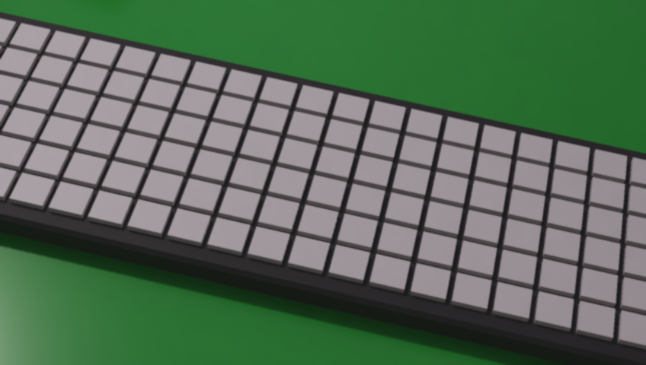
Is the keyboard at x=324, y=195 farther from the camera than the spot at pixel x=356, y=43?
No.
How far does the spot at pixel x=373, y=252 lie from the point of view of this shot?
55.5 cm, roughly.
I'm wondering how far the keyboard at x=324, y=195 is from the spot at pixel x=373, y=252.
3.8 cm
What's the camera depth reading for the spot at pixel x=464, y=322?
Approximately 53.5 cm.
Checking: how far is the spot at pixel x=481, y=182 from my camera right now?
Roughly 58.4 cm.
What's the range from the camera to the spot at pixel x=515, y=132?
Looks like 60.6 cm.
